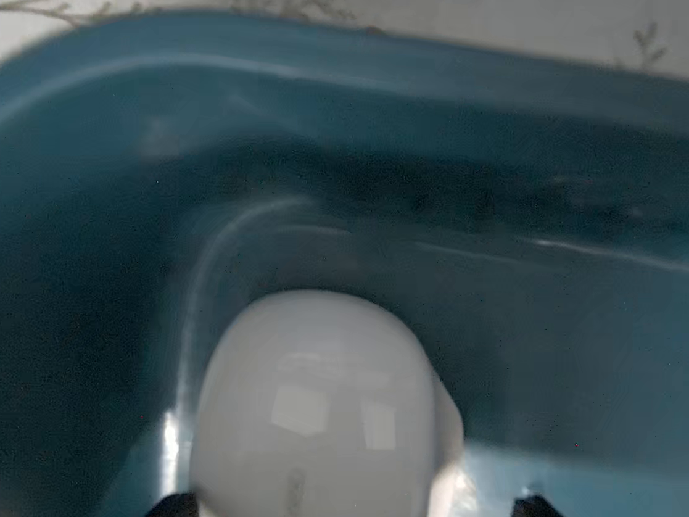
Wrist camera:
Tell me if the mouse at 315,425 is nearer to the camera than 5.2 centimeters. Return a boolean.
False
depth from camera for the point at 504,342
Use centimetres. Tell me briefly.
The distance from the camera to the point at 504,342 is 10.4 centimeters.
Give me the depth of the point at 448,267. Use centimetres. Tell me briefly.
Relative to the camera, the point at 448,267 sits at a depth of 10.3 centimeters.
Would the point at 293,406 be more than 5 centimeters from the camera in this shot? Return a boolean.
True
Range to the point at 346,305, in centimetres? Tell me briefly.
The point at 346,305 sits 9.6 centimeters from the camera.
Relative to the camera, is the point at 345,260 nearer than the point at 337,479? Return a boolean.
False
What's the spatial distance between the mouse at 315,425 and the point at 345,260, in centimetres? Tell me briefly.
The distance from the mouse at 315,425 to the point at 345,260 is 3.9 centimeters.
